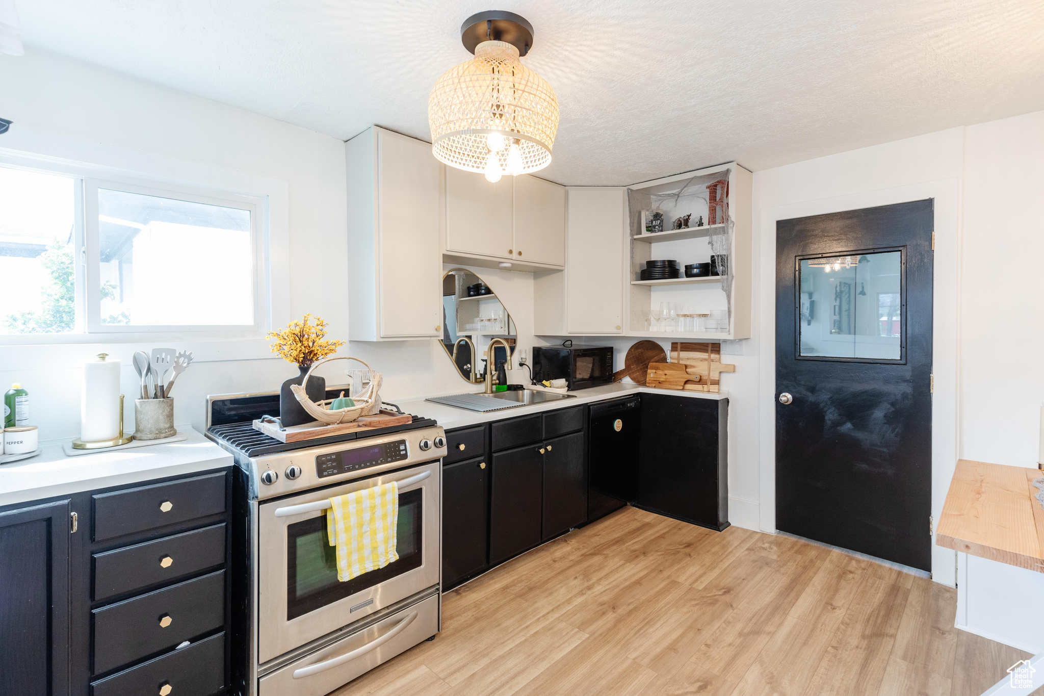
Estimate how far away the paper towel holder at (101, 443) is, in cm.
181.4
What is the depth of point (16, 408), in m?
1.770
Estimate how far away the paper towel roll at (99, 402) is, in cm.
183.9
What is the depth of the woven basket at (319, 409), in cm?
198.5
